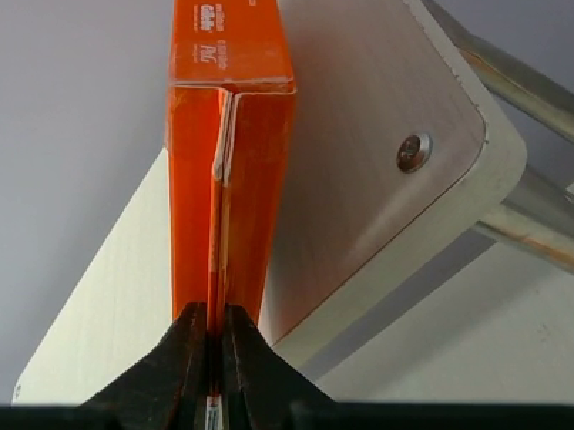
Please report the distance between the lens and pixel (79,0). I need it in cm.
It's roughly 32 centimetres from the lens.
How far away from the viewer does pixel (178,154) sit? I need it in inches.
I'd estimate 5 inches.
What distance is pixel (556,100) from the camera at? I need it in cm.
It's about 35 centimetres away.
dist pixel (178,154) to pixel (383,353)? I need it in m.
That's roughly 0.46 metres.
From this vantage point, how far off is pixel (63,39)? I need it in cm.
It's 34 centimetres away.
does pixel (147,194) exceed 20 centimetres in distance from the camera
yes
